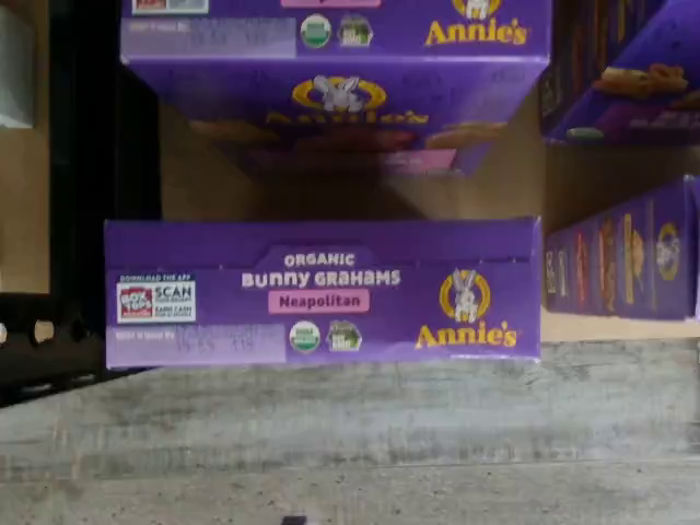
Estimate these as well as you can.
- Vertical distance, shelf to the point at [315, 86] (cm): 18.2
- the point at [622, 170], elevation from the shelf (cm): 0.0
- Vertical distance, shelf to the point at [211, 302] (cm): 20.6
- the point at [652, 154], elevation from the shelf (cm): 0.0
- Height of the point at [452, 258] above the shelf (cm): 20.5
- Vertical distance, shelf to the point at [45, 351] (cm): 12.3
